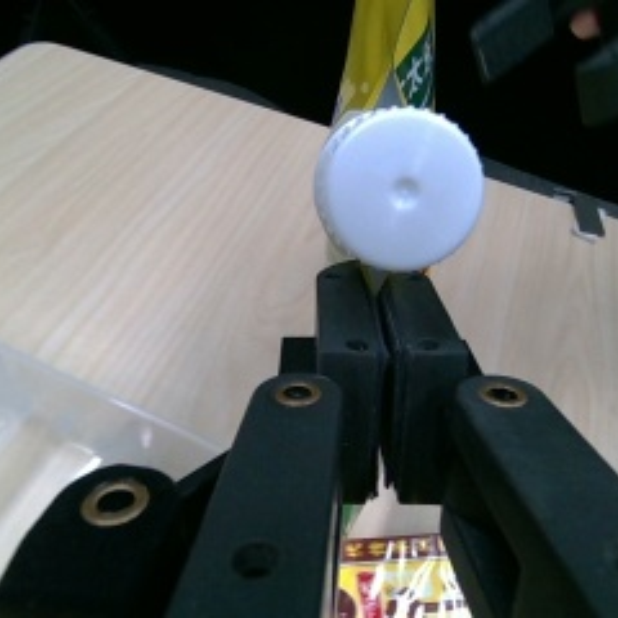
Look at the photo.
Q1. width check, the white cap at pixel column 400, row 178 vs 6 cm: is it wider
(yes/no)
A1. No

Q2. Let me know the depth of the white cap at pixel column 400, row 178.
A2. 8.7 cm

